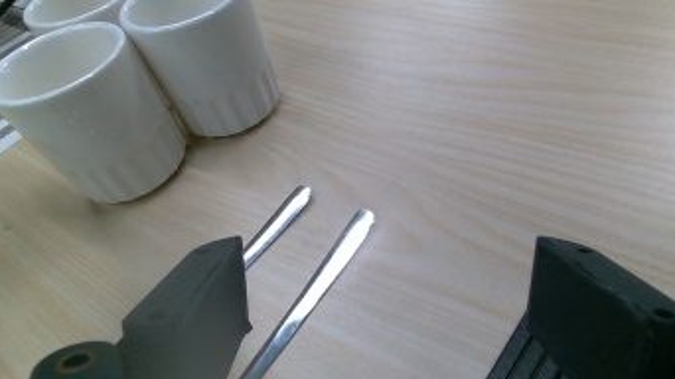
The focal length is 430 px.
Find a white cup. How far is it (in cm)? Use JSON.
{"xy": [70, 89], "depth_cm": 17.2}
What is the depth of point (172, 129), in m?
0.224
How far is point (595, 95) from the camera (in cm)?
21.6
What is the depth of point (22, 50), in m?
0.201
